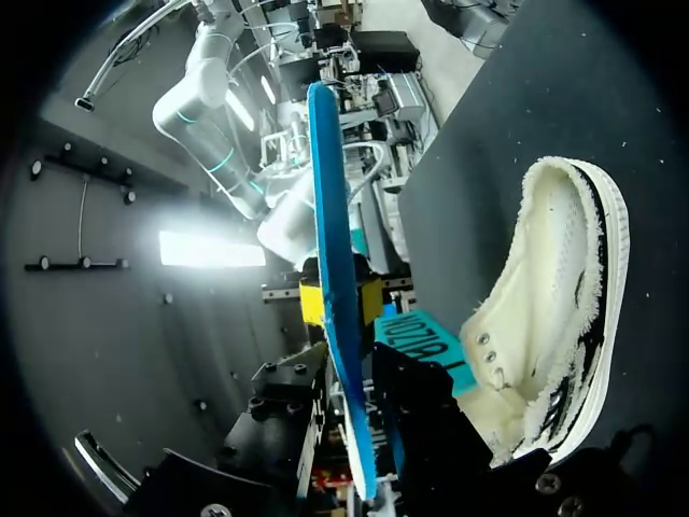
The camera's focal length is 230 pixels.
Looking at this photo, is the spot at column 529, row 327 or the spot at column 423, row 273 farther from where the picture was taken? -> The spot at column 423, row 273 is more distant.
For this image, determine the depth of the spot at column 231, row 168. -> Looks like 0.52 m.
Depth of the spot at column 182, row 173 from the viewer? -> Approximately 2.21 m.
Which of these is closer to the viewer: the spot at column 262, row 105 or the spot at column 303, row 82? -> The spot at column 303, row 82 sits closer.
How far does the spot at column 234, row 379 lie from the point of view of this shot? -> Somewhere near 3.07 m.
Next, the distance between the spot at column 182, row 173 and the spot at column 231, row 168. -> Close to 2.72 m.
